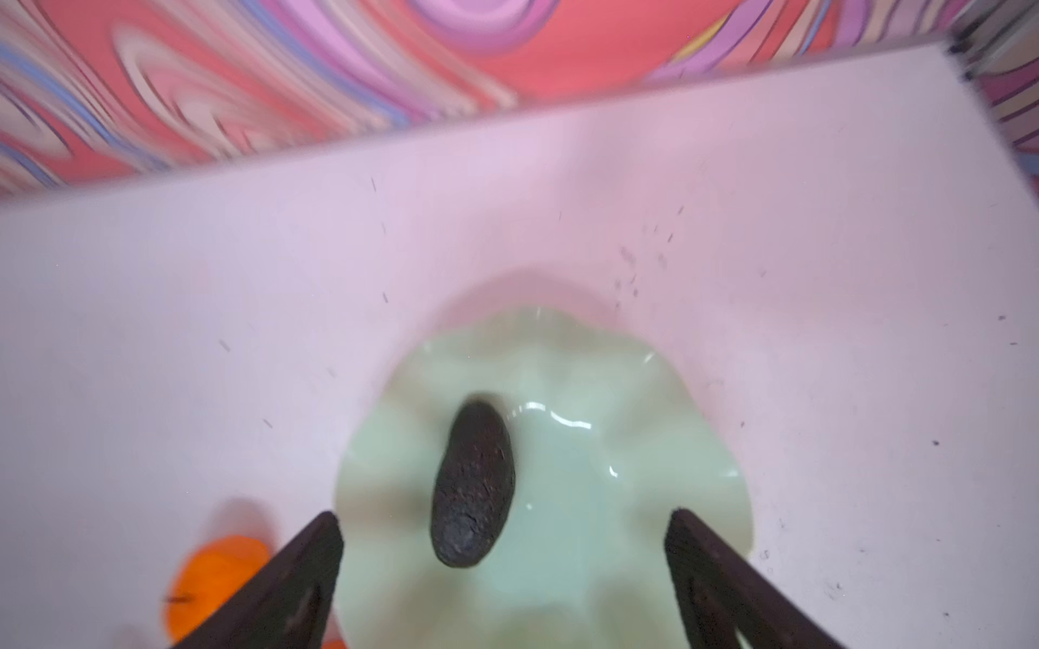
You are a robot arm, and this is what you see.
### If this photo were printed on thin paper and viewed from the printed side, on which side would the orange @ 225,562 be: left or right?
Left.

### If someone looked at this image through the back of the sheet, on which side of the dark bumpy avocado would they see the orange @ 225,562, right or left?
Right.

